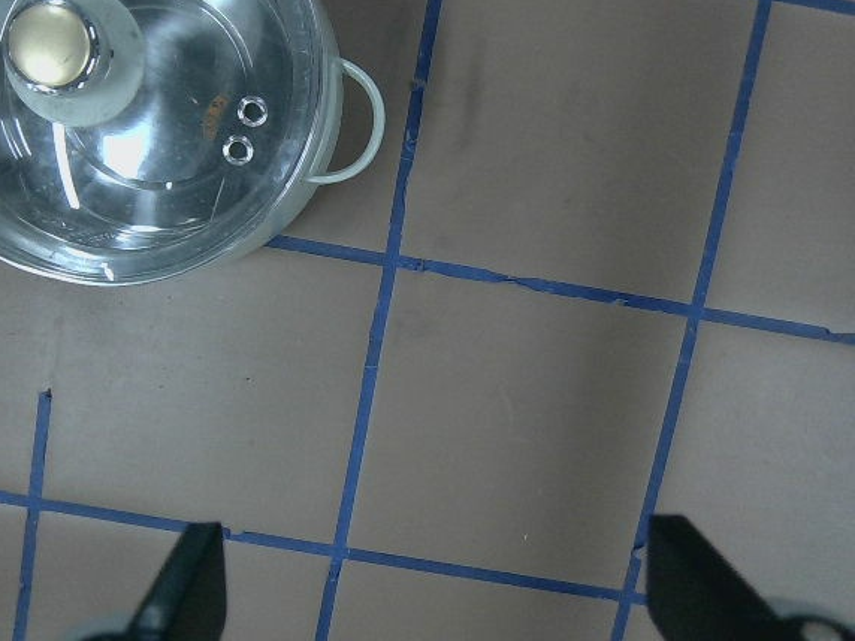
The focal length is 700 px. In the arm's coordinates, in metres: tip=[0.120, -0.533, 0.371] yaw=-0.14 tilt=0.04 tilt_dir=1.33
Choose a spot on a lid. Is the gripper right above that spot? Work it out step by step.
Lid: at (184, 178)
Spot straight below the gripper: (395, 324)
Gap right in the image ~ -0.130 m
Gap up in the image ~ 0.105 m
Image right, in the arm's axes = (cos(yaw), sin(yaw)) = (cos(-0.14), sin(-0.14)) = (0.990, -0.140)
Image up, in the arm's axes = (-sin(yaw), cos(yaw)) = (0.140, 0.990)
Move = gap right * image right + gap up * image up = -0.130 * (0.990, -0.140) + 0.105 * (0.140, 0.990) = (-0.114, 0.122) m
New position = tip + move = (0.120, -0.533) + (-0.114, 0.122) = (0.006, -0.411) m
Length of the move = sqrt((-0.114)**2 + 0.122**2) = 0.167 m
Lined up (within 0.02 m)? 0.167 >= 0.02, so no
